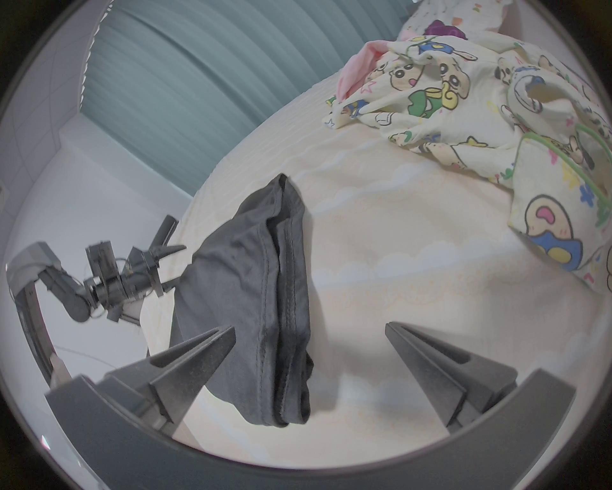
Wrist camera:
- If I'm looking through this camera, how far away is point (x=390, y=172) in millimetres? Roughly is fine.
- 133 mm
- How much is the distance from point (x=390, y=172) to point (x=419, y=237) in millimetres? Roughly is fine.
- 71 mm
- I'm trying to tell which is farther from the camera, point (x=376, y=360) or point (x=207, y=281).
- point (x=207, y=281)
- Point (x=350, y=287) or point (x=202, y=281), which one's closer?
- point (x=350, y=287)
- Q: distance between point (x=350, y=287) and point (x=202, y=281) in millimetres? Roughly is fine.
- 188 mm
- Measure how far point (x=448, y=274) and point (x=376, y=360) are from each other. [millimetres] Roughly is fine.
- 65 mm
